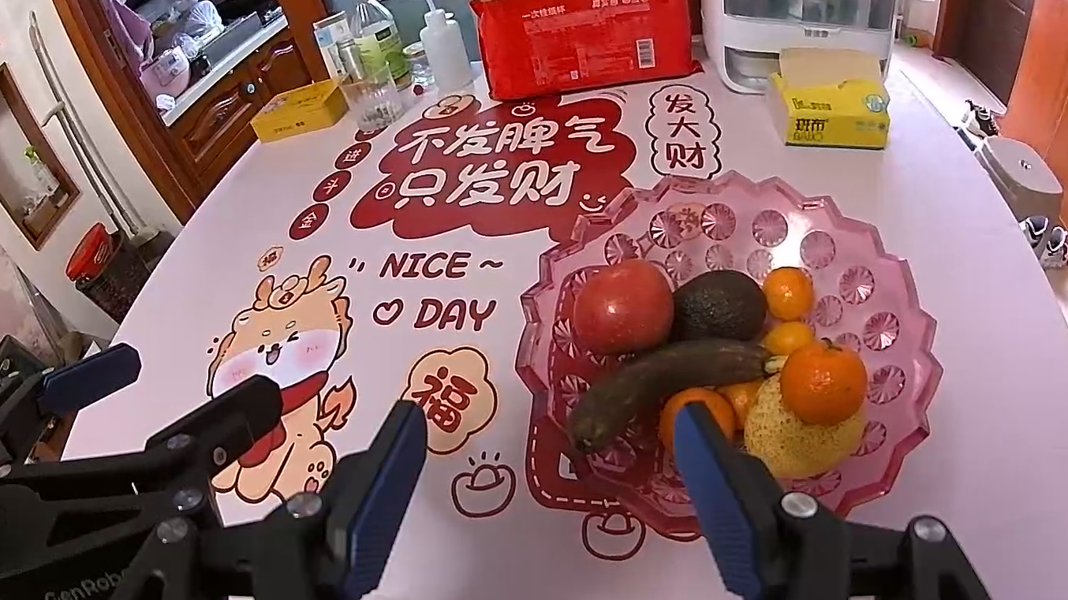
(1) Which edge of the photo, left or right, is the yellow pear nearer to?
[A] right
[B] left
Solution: [A]
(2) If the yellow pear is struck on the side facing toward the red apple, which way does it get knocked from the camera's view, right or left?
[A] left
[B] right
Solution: [B]
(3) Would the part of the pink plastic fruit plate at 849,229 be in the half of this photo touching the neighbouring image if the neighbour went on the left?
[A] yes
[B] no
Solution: [B]
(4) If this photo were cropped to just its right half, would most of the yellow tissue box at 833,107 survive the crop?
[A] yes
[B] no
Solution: [A]
